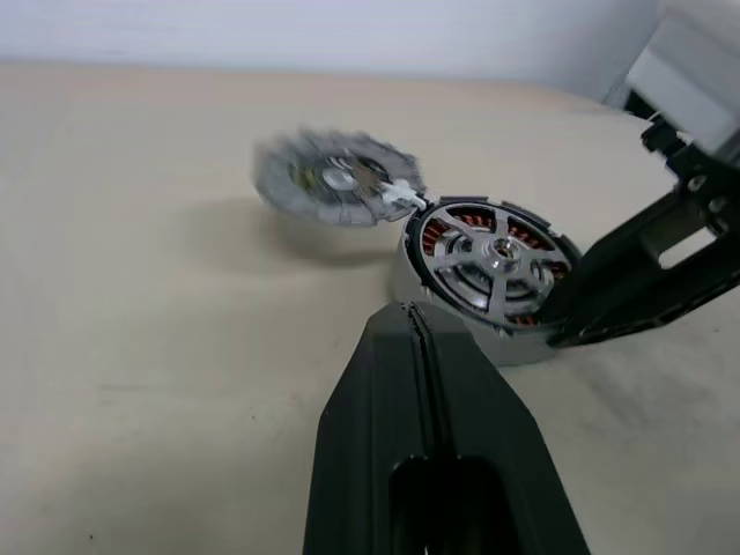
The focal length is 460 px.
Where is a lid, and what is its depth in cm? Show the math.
Position in the image: (332, 178)
Edges: (256, 179), (420, 179)
Size in pixels = 420 - 256 = 164 px
Real size ≈ 8.7 cm
Depth = focal length × real size / size in pixels = 460 × 8.7 / 164 = 24.4 cm
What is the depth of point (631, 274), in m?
0.171
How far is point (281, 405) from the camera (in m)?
0.166
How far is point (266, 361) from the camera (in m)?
0.184
